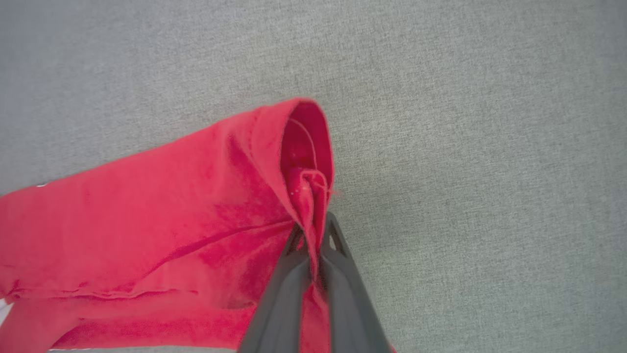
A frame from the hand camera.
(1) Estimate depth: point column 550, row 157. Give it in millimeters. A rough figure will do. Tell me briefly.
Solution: Approximately 154 millimeters.
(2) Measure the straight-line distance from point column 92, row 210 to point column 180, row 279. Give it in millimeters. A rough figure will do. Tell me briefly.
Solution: Best guess: 85 millimeters.
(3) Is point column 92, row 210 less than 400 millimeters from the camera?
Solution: Yes.
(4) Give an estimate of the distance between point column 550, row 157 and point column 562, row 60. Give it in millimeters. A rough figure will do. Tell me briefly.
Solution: That's roughly 70 millimeters.
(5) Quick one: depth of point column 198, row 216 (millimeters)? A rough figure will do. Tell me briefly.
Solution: Its depth is about 159 millimeters.
